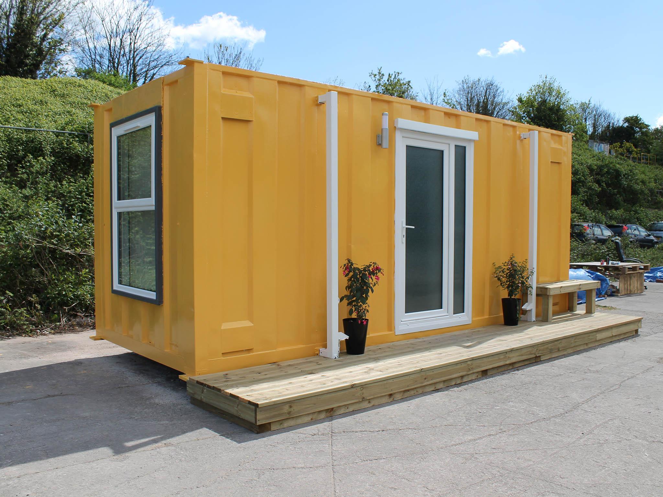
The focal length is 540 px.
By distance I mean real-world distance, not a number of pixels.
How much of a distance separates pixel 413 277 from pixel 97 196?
339 cm

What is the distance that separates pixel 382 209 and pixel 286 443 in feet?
8.34

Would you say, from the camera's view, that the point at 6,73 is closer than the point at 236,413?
No

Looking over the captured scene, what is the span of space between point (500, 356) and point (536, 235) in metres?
2.13

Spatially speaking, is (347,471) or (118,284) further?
(118,284)

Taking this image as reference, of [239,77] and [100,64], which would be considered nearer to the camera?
[239,77]

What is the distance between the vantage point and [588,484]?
274cm

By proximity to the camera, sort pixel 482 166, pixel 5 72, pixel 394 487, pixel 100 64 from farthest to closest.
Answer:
pixel 100 64 → pixel 5 72 → pixel 482 166 → pixel 394 487

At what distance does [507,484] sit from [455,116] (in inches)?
158

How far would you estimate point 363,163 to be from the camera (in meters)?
4.96

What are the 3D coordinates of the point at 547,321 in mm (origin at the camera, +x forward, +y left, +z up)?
(6488, -2620, -888)

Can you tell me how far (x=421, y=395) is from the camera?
430cm

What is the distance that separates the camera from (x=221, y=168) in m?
4.08

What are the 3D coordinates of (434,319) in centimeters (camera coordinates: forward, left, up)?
(566, -108, -75)

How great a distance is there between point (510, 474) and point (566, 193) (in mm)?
5244

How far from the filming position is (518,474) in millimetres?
2848

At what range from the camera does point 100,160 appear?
555 centimetres

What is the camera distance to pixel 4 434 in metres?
3.38

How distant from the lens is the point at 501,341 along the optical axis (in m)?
5.38

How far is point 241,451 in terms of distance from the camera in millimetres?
3129

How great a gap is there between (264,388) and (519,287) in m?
3.67

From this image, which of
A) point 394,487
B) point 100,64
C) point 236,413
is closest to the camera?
point 394,487

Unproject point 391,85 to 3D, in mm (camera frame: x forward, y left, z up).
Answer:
(23344, -2616, 7114)
